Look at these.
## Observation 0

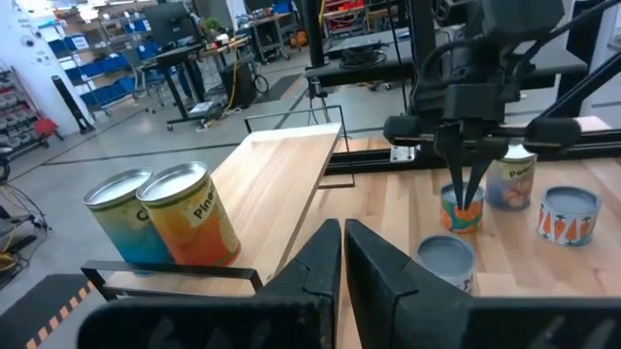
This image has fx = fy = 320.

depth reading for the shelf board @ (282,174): 0.47 meters
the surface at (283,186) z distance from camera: 0.44 meters
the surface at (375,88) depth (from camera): 3.91 meters
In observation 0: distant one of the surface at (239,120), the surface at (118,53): the surface at (118,53)
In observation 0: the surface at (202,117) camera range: 3.84 meters
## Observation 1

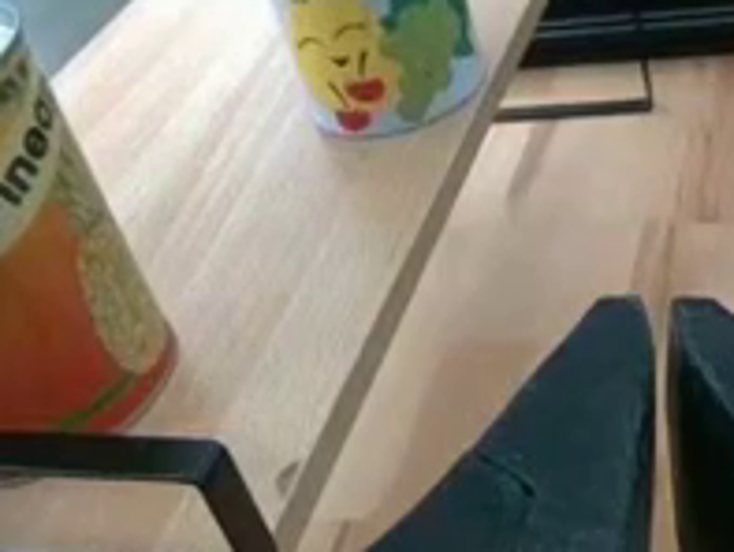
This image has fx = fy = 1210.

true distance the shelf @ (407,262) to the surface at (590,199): 0.26 meters
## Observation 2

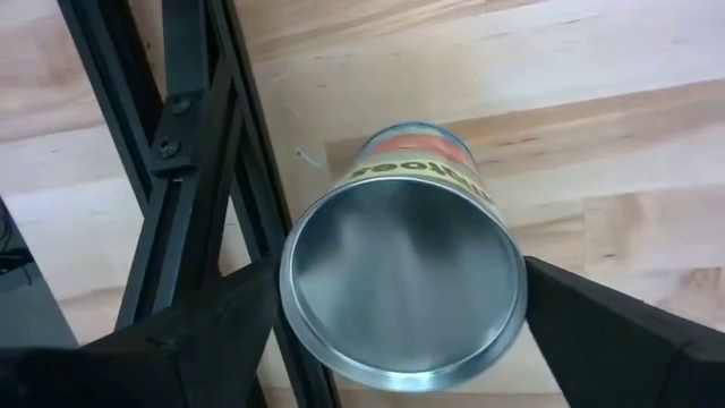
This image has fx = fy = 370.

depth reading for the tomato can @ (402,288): 0.11 meters
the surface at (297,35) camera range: 0.18 meters
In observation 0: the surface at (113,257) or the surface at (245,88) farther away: the surface at (245,88)
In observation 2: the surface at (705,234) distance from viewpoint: 0.19 meters
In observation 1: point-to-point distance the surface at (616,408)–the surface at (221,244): 0.30 meters
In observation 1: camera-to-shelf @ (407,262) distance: 0.34 meters
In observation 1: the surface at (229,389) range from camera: 0.32 meters
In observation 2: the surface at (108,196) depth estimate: 0.24 meters
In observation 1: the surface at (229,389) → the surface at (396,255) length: 0.06 meters
